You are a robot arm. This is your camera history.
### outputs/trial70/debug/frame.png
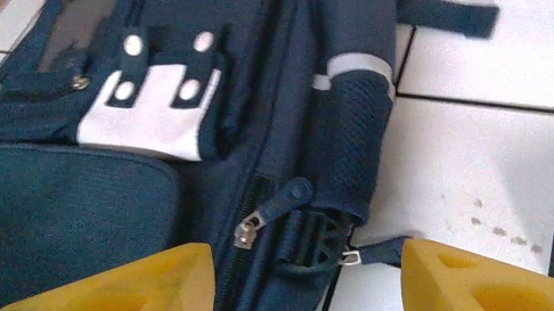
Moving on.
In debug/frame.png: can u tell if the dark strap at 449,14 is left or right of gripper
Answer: right
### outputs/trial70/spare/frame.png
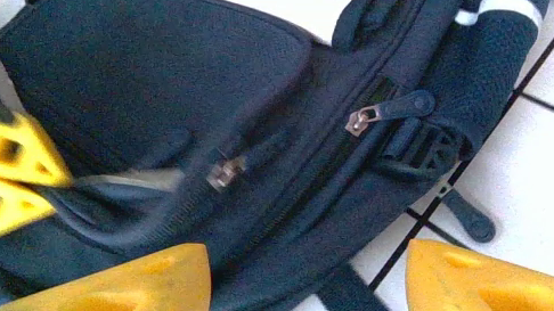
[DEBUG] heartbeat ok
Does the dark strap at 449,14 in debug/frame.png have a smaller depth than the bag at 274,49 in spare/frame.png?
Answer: No
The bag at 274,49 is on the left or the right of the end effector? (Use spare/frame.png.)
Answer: left
